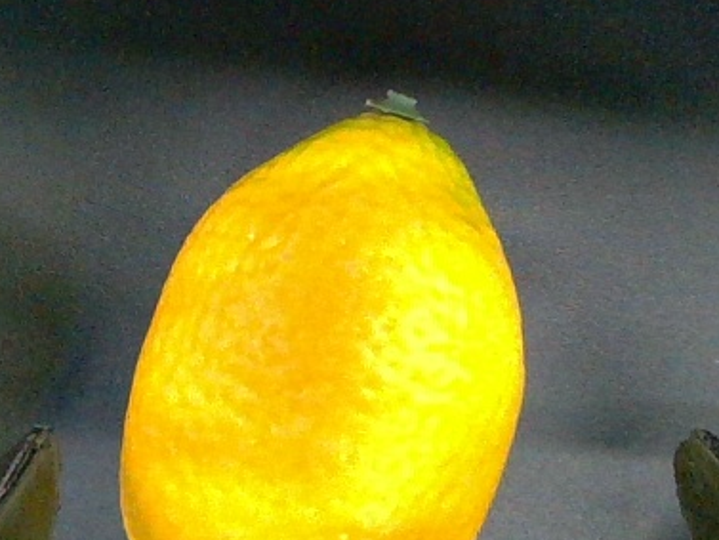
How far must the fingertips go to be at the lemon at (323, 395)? approximately 1.3 cm
